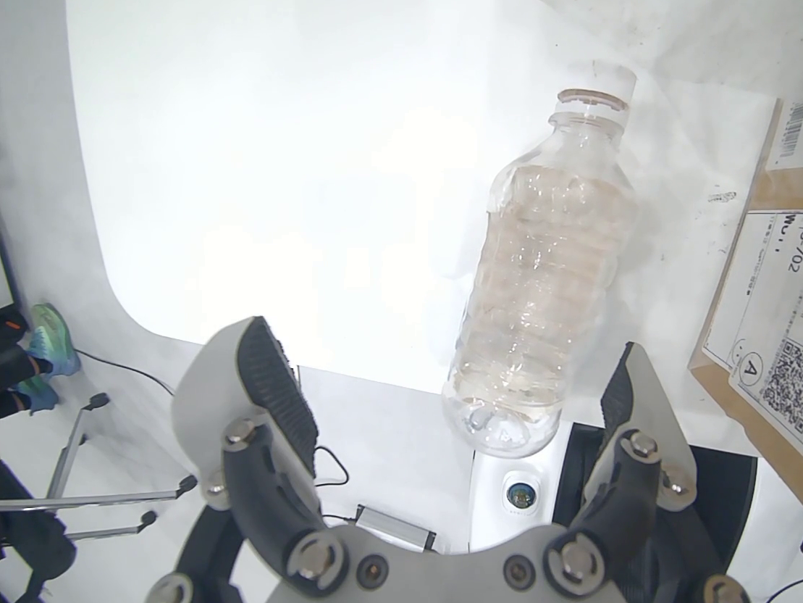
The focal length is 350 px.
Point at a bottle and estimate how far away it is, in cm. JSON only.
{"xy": [564, 206], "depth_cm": 13.8}
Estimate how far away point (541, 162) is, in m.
0.139
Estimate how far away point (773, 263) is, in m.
0.142
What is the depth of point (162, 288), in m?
0.269
